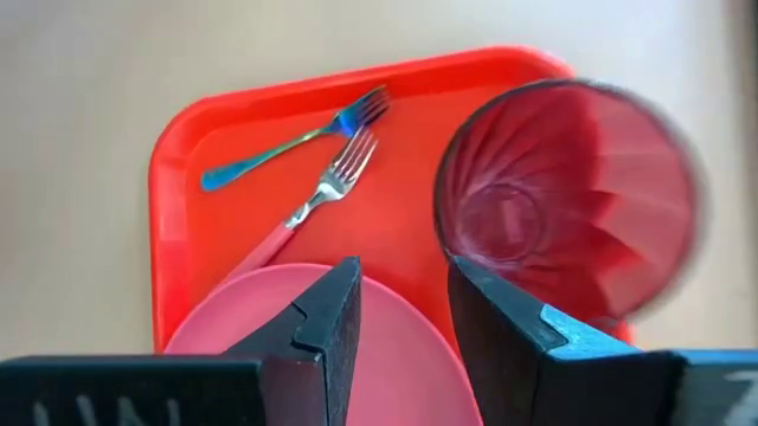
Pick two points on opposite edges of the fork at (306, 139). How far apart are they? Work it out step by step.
True size: about 17.9 cm
Endpoints: (204, 190), (387, 101)
Size in pixels = sqrt((387 - 204)^2 + (190 - 101)^2) = 203 px
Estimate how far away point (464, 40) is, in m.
0.31
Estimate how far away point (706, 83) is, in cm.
27.9
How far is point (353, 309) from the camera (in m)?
0.08
